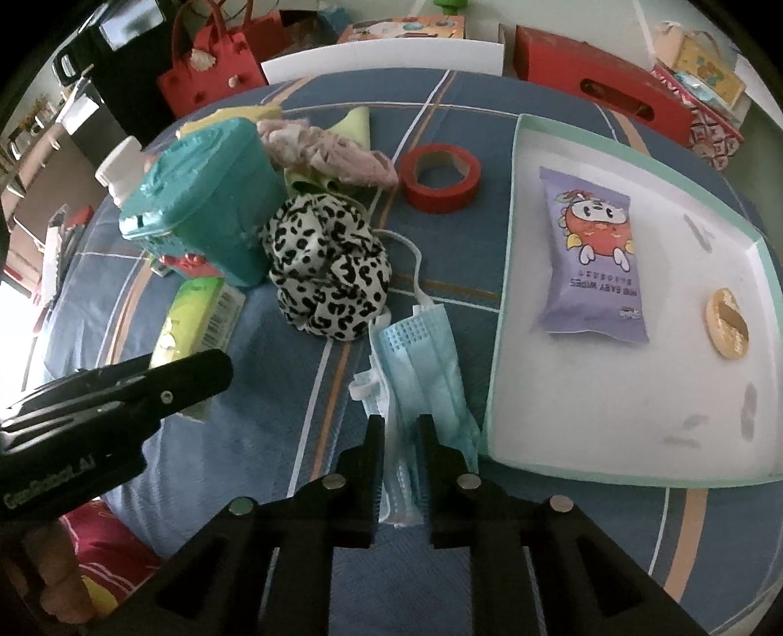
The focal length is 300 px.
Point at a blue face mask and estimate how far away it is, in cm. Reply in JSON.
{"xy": [411, 378], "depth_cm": 11.5}
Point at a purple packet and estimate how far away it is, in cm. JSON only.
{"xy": [593, 285], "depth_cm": 12.0}
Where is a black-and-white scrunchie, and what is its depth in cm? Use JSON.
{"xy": [330, 272], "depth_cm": 12.9}
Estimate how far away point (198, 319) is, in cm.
10.9
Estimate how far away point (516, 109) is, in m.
0.214
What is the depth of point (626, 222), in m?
0.115
